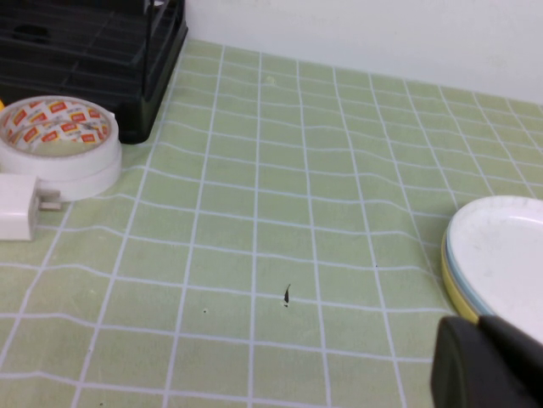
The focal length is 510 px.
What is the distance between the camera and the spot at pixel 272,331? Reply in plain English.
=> From where the picture was taken, the spot at pixel 272,331 is about 0.350 m away.
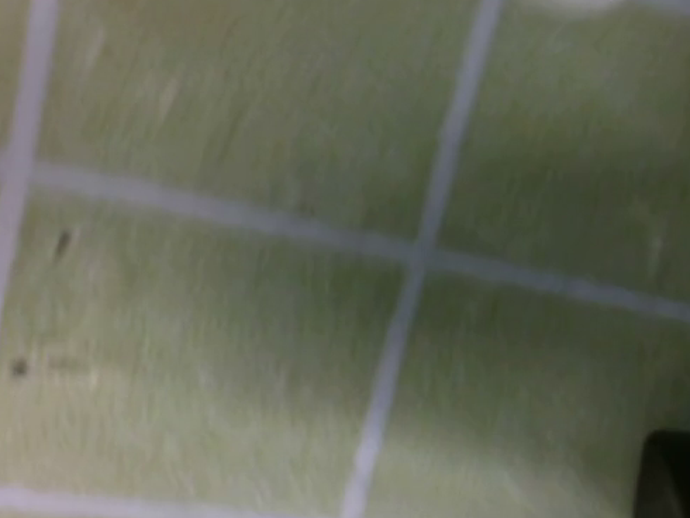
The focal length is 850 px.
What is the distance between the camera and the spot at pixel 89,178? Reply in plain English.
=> From where the picture was taken, the spot at pixel 89,178 is about 0.104 m away.
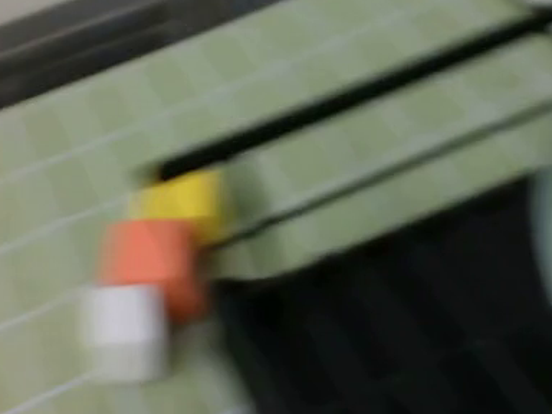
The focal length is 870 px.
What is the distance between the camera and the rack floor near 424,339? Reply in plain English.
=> From where the picture was taken, the rack floor near 424,339 is about 0.353 m away.
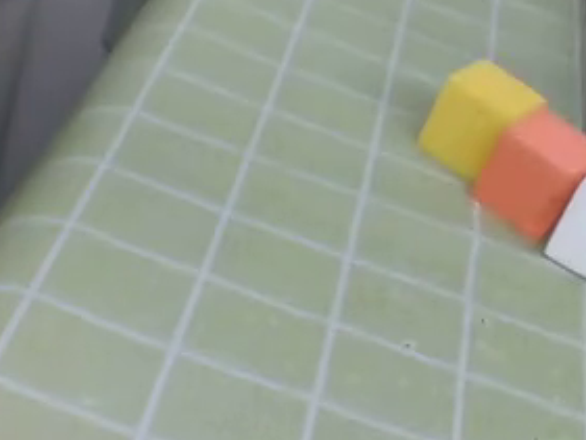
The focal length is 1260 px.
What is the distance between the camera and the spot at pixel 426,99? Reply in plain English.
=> From where the picture was taken, the spot at pixel 426,99 is about 0.589 m away.
